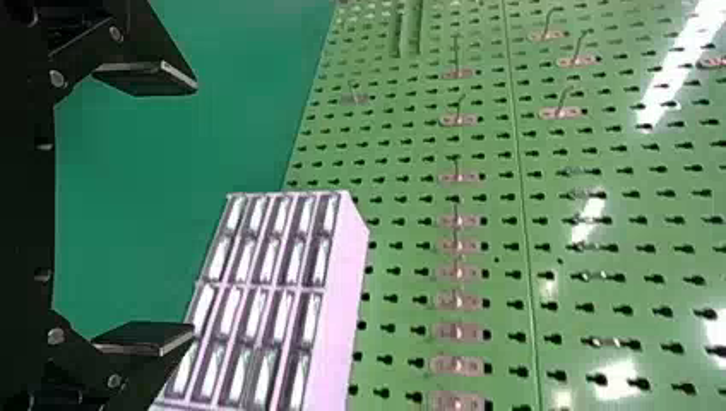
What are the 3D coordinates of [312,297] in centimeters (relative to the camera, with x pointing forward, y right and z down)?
(49.7, -7.0, 11.8)

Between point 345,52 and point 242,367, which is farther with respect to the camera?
point 345,52

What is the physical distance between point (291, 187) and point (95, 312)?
458mm

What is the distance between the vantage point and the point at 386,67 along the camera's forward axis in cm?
94.5

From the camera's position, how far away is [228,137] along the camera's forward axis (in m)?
0.649

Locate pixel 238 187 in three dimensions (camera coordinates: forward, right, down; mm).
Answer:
(675, -230, -39)

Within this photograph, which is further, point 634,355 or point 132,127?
point 634,355

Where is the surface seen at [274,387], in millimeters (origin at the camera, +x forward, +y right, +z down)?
(450, -110, 219)

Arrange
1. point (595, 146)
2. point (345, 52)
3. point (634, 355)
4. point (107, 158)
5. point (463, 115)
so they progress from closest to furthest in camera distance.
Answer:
point (107, 158) < point (634, 355) < point (595, 146) < point (463, 115) < point (345, 52)

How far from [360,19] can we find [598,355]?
3.339ft

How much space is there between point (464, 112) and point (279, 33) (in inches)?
17.61

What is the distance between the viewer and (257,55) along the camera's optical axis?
29.06 inches

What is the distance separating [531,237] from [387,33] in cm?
70.3

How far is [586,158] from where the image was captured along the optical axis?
67.2cm

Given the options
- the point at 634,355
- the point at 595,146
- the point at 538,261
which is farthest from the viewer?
the point at 595,146

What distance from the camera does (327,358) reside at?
19.68 inches

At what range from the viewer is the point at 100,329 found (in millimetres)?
423

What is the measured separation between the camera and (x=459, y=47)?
91.5 centimetres

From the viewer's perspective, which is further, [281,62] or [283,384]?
[281,62]

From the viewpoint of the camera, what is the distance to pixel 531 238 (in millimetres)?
622

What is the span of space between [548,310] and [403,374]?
24.1 centimetres

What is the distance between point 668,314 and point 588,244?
0.139m

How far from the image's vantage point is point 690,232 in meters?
0.564
